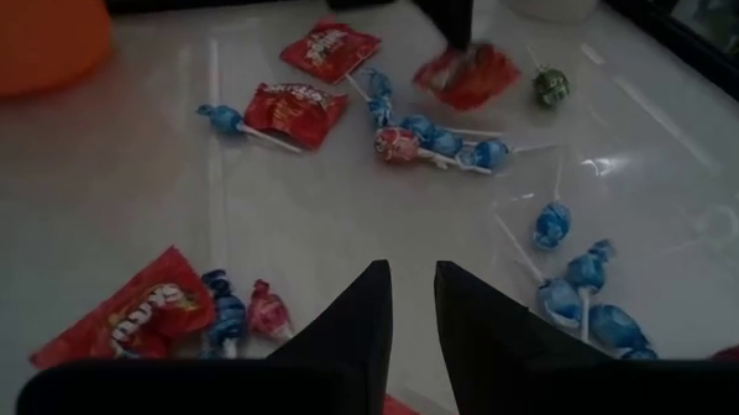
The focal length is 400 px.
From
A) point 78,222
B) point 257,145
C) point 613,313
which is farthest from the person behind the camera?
point 257,145

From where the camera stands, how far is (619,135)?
0.33m

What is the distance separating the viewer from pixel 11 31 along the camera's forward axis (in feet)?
0.98

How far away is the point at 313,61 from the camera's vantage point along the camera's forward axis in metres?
0.37

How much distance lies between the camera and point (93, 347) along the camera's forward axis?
7.75 inches

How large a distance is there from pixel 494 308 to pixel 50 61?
399 millimetres

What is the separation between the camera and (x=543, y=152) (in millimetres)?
311

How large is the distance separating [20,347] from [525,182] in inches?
12.59

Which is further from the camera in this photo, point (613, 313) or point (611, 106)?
point (611, 106)

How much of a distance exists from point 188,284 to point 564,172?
10.41 inches

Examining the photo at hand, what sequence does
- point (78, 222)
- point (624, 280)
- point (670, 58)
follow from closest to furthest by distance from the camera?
1. point (624, 280)
2. point (78, 222)
3. point (670, 58)

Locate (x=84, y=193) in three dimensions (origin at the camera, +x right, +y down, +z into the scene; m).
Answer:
(-0.196, -0.010, 0.277)

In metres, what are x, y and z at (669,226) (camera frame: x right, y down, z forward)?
(0.204, 0.013, 0.266)

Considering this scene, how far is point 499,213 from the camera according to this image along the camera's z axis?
27.1 centimetres

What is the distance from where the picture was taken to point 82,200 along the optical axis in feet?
0.90

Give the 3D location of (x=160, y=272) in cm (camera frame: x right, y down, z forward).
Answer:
(-11.6, 3.6, 22.4)

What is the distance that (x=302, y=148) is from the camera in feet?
1.01

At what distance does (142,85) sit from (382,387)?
37.3 cm

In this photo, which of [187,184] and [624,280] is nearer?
[624,280]

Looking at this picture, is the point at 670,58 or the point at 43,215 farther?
the point at 670,58

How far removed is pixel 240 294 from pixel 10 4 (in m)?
0.27

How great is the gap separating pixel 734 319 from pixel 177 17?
540 millimetres

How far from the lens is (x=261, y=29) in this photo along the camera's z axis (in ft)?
1.39
